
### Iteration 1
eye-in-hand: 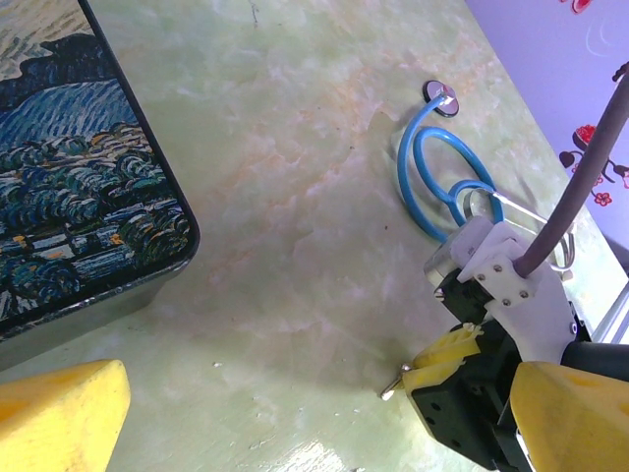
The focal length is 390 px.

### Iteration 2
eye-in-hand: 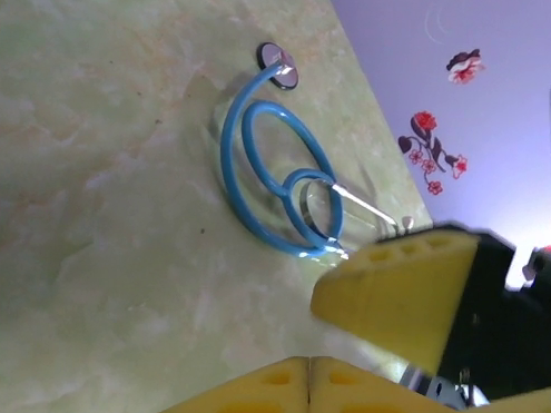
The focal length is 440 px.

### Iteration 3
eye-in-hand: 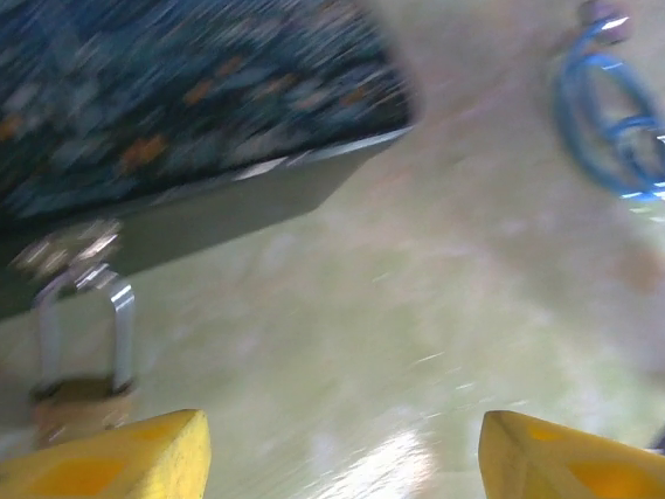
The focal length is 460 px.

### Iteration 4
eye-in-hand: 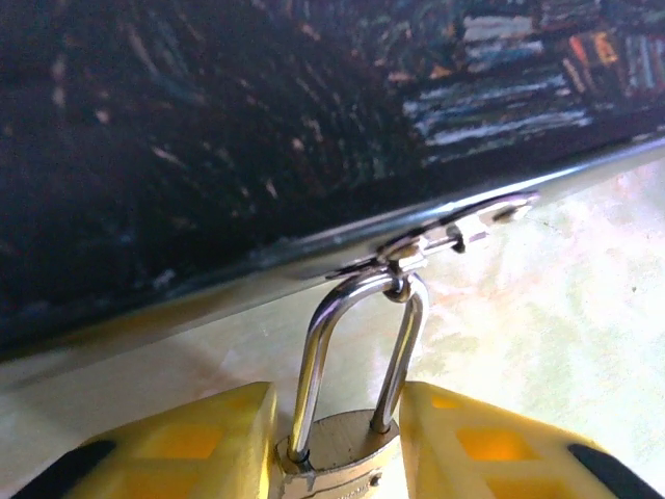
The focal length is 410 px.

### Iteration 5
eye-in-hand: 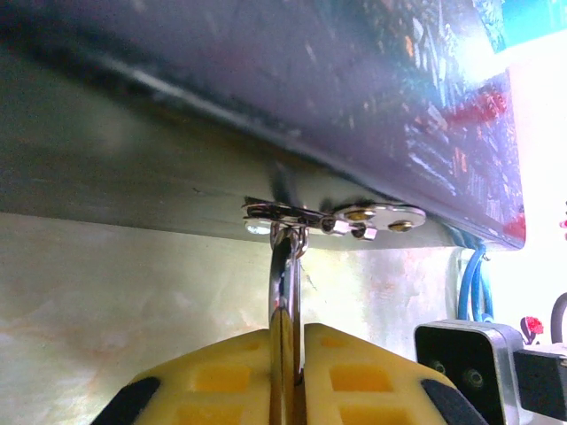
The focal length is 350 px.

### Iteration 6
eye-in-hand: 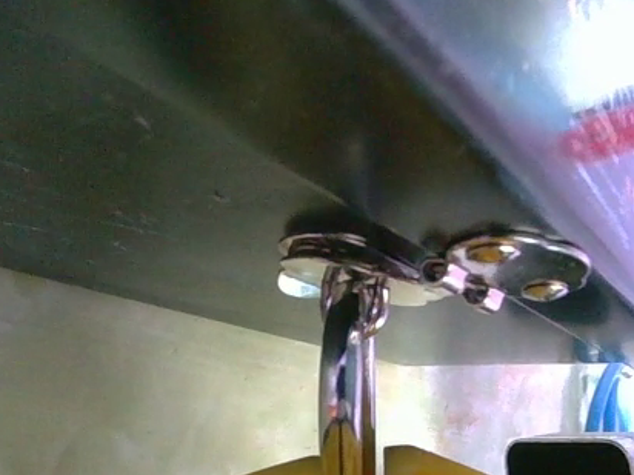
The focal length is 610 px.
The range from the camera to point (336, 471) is 66 millimetres.
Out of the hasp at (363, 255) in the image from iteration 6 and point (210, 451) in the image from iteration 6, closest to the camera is the hasp at (363, 255) in the image from iteration 6.
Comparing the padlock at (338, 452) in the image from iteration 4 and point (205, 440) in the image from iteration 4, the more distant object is the padlock at (338, 452) in the image from iteration 4.
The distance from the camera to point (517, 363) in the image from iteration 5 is 144 millimetres.
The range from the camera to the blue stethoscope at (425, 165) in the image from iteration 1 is 337 millimetres.
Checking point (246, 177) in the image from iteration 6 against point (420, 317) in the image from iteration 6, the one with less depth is point (246, 177) in the image from iteration 6.
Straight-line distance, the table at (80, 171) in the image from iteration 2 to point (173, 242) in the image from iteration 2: 61 millimetres.
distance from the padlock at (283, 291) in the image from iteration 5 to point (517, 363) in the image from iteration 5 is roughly 129 millimetres
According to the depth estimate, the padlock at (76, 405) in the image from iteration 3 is 150 millimetres from the camera.
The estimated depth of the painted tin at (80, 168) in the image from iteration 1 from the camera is 127 millimetres.
